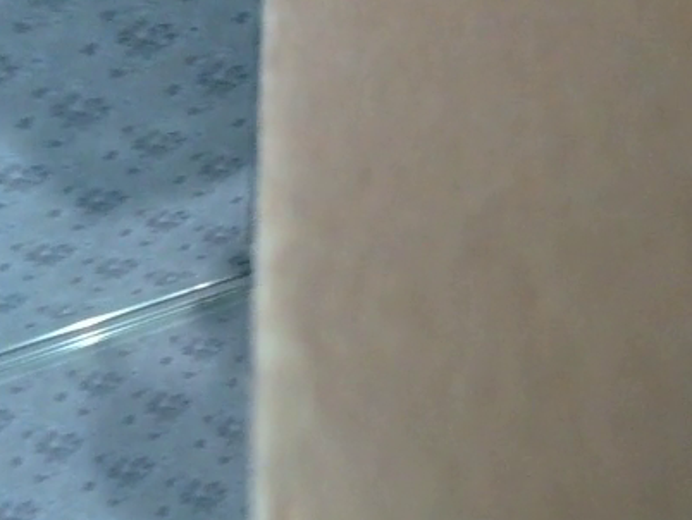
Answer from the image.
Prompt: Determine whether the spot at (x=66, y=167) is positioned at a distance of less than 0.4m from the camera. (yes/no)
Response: No.

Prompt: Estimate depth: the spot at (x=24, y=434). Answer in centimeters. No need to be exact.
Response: 72cm from the camera.

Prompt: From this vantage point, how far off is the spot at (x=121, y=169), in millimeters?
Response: About 644mm.

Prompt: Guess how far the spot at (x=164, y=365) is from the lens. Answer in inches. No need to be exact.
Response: Depth: 31in.

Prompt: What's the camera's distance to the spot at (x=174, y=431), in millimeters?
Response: Maybe 751mm.

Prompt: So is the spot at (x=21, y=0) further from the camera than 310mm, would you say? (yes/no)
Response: Yes.

